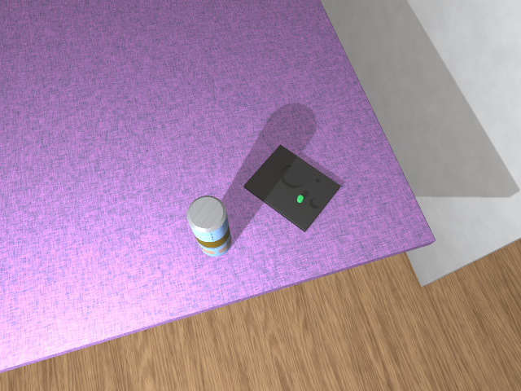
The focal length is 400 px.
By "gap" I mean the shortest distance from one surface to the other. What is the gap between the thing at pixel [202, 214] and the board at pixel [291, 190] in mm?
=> 77 millimetres
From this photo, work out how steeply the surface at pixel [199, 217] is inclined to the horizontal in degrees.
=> 0 degrees
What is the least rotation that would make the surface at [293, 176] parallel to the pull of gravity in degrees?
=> 90 degrees
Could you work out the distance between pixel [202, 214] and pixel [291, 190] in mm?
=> 203 millimetres
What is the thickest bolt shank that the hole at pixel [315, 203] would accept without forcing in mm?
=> 19 millimetres
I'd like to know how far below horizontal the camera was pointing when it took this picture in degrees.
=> 67 degrees
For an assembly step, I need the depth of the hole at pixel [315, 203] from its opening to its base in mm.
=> 5 millimetres
